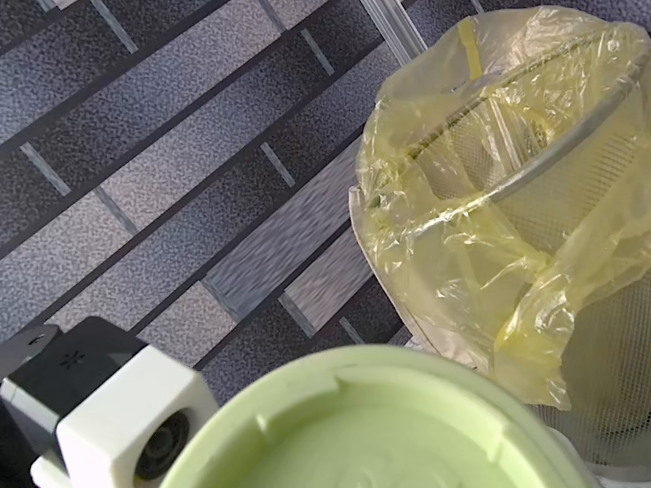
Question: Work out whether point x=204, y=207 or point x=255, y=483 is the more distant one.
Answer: point x=204, y=207

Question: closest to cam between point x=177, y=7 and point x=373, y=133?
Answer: point x=373, y=133

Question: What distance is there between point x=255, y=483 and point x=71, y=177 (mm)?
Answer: about 654 millimetres

